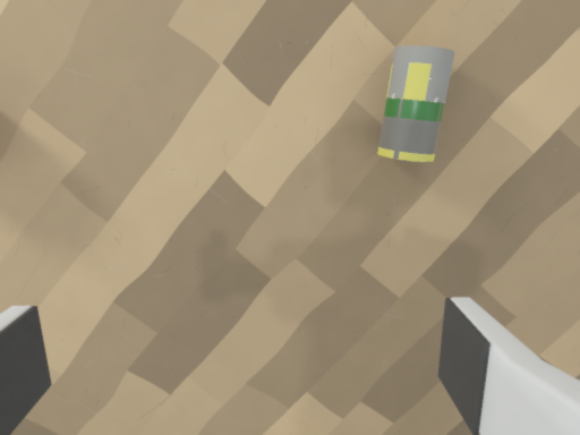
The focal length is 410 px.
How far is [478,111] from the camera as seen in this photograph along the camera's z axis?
0.255 meters

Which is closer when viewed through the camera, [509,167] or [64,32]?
[64,32]

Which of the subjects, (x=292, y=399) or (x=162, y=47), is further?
(x=292, y=399)

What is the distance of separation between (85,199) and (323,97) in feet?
0.555

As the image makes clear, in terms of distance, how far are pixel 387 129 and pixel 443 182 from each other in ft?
0.204

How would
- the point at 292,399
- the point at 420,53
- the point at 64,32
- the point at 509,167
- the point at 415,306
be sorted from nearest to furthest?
the point at 420,53, the point at 64,32, the point at 509,167, the point at 415,306, the point at 292,399

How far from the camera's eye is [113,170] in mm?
264

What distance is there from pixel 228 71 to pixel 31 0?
4.71 inches

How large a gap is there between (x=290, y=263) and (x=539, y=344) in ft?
0.645

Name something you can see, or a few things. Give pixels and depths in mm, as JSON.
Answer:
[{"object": "battery", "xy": [415, 102], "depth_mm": 222}]

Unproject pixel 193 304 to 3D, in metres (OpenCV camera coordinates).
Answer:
(-0.069, 0.062, 0.291)

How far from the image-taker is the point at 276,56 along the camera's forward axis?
24.6 centimetres

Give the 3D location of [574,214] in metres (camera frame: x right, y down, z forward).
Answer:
(0.192, -0.002, 0.274)

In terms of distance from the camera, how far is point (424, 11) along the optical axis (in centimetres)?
23.9

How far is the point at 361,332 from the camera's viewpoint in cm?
29.8

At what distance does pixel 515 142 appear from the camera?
261mm

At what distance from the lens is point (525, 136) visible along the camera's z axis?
26.0 centimetres

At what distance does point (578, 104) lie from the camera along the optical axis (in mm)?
255
